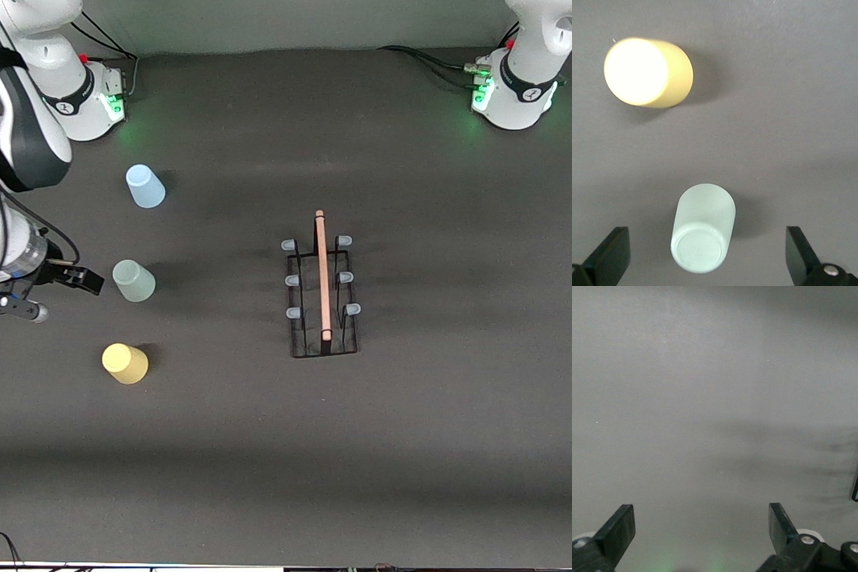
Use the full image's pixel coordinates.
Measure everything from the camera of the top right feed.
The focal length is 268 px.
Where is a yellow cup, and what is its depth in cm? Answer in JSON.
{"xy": [646, 72], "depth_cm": 22.7}
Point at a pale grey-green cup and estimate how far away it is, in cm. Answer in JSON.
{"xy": [702, 227], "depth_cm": 24.7}
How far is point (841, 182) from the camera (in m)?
0.333
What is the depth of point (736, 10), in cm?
29.4
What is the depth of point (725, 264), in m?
0.361
